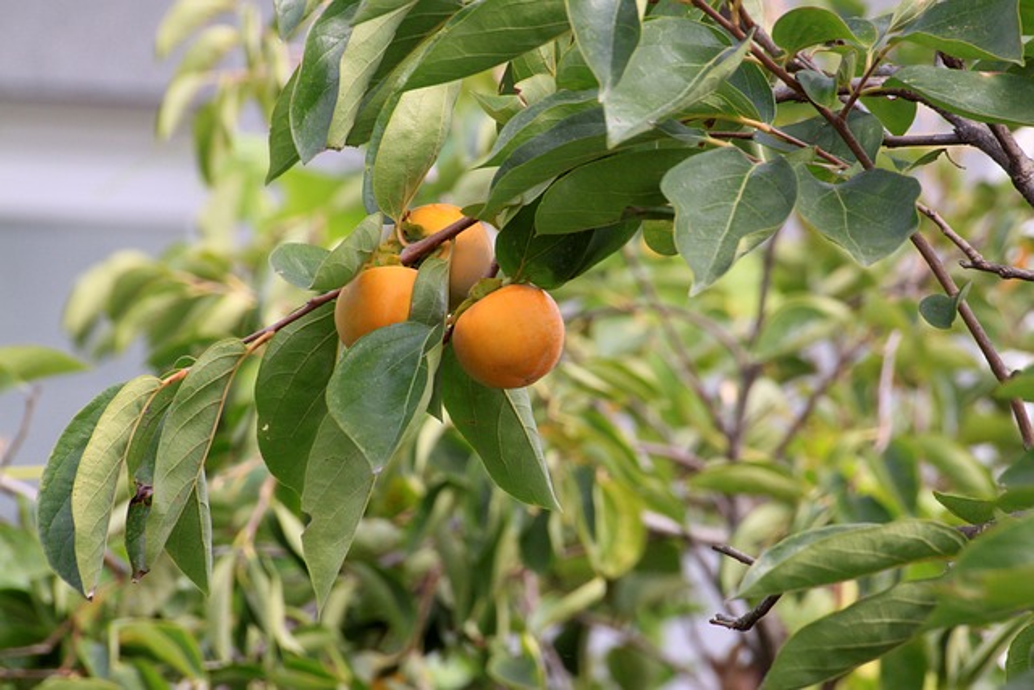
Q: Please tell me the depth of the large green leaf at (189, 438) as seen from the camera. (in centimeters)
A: 115.9 cm.
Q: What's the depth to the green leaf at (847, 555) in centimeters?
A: 103.6 cm.
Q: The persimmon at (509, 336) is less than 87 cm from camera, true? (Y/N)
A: N.
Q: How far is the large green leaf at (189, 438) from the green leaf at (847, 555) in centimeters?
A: 37.1 cm.
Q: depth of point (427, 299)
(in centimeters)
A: 112.9 cm.
